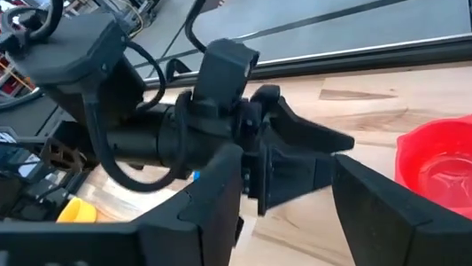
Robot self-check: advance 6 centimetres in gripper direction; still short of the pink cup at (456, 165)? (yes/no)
yes
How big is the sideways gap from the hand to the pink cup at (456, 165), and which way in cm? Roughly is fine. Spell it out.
seventeen centimetres right
